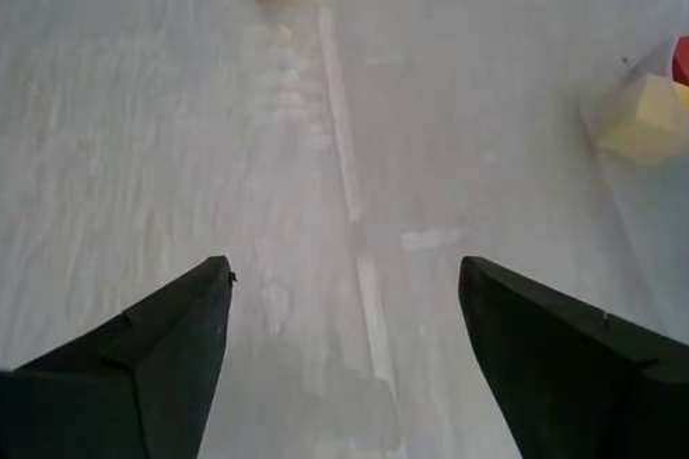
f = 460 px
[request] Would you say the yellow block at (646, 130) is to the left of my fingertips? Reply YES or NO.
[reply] NO
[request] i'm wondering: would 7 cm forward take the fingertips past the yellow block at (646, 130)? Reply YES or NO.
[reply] NO
